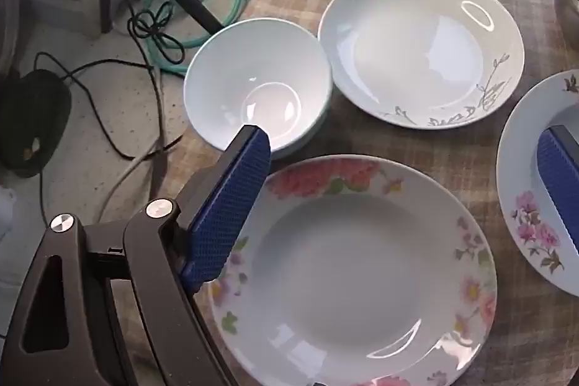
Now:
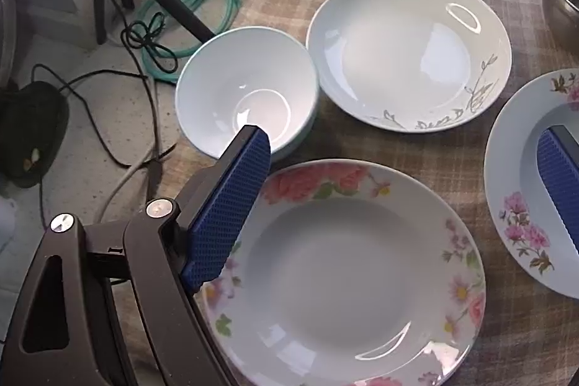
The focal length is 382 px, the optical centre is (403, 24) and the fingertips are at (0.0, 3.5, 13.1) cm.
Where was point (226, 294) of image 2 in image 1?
[232, 291]
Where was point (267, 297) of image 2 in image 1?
[274, 295]
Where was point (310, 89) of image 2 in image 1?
[322, 83]
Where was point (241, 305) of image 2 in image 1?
[247, 303]
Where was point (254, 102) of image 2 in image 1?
[263, 95]
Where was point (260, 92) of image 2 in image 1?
[269, 85]
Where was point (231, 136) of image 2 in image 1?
[233, 135]
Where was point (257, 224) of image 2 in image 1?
[266, 220]
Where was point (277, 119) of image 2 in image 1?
[286, 113]
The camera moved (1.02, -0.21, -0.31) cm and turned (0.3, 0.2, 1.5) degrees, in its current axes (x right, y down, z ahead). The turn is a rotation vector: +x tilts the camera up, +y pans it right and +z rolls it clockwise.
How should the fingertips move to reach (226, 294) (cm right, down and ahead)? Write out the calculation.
Match in image 1: (232, 291)
Lens distortion: too large to triangulate
Depth by eye ≈ 17.8 cm
Right of the camera ≈ -11.3 cm
Down from the camera ≈ 17.1 cm
Offset = (right, down, depth) - fingertips = (-11.3, 17.1, 17.8) - (0.0, 3.5, 13.1) = (-11.3, 13.6, 4.7) cm
Between the fingers? no
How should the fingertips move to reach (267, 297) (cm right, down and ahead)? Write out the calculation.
Match in image 1: (274, 295)
Lens distortion: too large to triangulate
Depth by eye ≈ 19.4 cm
Right of the camera ≈ -9.0 cm
Down from the camera ≈ 18.1 cm
Offset = (right, down, depth) - fingertips = (-9.0, 18.1, 19.4) - (0.0, 3.5, 13.1) = (-9.0, 14.6, 6.3) cm
Between the fingers? no
